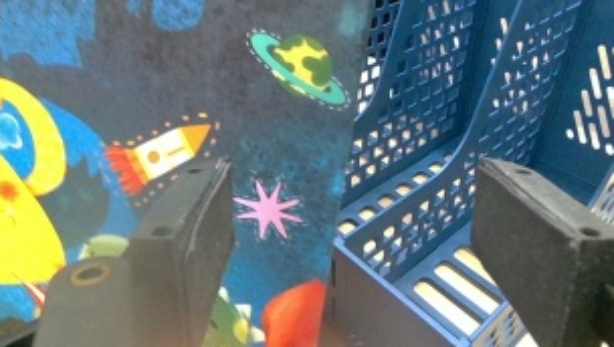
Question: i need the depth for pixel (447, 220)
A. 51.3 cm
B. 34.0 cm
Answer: B.

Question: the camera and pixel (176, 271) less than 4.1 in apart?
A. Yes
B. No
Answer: A.

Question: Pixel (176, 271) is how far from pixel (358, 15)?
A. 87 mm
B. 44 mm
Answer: A.

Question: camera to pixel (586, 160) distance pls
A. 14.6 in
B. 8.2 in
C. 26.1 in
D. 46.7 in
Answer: A.

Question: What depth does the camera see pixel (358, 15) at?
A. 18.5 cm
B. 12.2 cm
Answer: B.

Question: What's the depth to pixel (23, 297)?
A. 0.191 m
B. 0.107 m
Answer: A.

